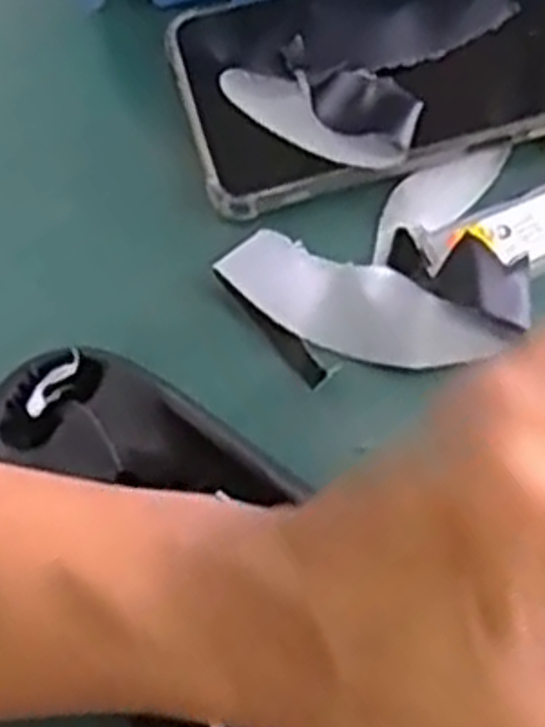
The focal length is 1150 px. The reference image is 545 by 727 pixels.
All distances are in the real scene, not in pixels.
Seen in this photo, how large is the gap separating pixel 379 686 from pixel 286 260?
0.171m

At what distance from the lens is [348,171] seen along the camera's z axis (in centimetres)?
36.6

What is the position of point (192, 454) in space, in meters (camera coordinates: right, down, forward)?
(-0.021, 0.023, 0.306)

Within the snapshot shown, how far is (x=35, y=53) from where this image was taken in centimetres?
40.6

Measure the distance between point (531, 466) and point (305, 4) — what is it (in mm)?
229

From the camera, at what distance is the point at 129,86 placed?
0.396m

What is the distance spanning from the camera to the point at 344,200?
1.230 feet

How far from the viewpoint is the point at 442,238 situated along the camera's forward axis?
0.359 m

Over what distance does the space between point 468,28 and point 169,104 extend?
0.104 meters

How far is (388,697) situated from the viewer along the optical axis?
0.208 meters

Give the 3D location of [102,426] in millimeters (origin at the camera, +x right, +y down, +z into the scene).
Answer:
(-45, 16, 308)

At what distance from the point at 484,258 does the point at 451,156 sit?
0.044 metres

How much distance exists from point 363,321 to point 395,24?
0.348 ft

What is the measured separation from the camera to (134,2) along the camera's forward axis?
1.313ft

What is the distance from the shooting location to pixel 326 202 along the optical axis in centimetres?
37.4

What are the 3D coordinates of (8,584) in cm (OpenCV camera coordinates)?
(-5.2, 4.4, 23.6)

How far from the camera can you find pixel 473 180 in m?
0.375

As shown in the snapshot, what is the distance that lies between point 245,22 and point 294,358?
0.409 ft
